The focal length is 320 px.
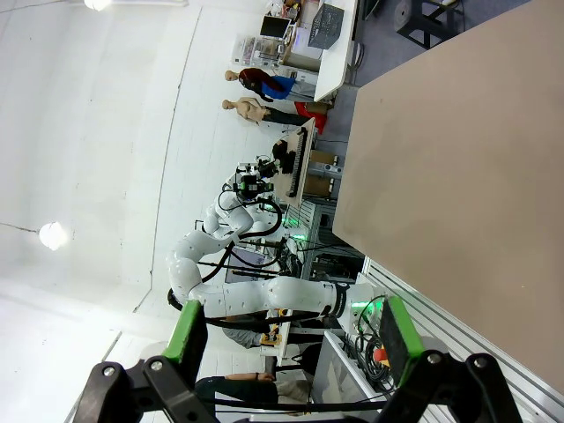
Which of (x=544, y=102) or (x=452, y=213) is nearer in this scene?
(x=544, y=102)

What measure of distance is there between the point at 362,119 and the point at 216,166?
4.42m

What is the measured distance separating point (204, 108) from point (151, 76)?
46.38 inches

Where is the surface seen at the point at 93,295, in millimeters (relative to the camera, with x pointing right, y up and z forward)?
(-3110, -1321, 4506)

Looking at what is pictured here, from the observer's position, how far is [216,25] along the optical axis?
497.9cm

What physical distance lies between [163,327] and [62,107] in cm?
432.4

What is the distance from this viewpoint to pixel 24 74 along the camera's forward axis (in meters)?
4.30

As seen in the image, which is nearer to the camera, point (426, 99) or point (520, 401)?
point (520, 401)

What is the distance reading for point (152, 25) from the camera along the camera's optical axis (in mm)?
4779

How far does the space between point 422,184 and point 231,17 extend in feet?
18.78

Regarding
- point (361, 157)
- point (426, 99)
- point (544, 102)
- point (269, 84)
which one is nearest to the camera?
point (544, 102)

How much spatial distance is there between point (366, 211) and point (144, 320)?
429.1 centimetres

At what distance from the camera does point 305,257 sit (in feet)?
7.03

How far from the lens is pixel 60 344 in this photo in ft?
9.89

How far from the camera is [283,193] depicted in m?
2.46

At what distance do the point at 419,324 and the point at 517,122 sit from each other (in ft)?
2.00

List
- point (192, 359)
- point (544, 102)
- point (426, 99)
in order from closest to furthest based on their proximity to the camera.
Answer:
1. point (192, 359)
2. point (544, 102)
3. point (426, 99)

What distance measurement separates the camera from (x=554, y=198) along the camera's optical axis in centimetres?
33.2

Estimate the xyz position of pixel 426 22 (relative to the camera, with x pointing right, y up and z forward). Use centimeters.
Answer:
(92.9, 125.0, 165.4)

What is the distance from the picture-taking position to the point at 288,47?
4.09m

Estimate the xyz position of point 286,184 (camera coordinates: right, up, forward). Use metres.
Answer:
(0.032, 0.234, 2.409)

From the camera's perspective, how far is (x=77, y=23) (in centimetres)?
447.5

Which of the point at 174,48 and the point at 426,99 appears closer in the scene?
the point at 426,99
